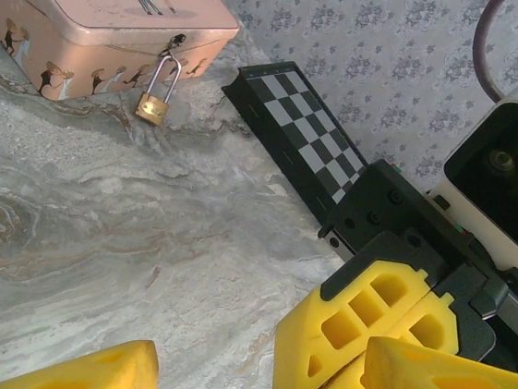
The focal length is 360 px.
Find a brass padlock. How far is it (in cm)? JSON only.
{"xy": [152, 108], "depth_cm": 38.0}
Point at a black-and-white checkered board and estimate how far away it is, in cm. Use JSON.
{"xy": [283, 92], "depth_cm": 54.9}
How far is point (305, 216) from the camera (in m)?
0.509
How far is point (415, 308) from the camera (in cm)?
12.3
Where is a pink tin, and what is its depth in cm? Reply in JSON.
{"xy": [80, 48], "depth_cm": 28.7}
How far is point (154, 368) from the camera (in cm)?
9.3
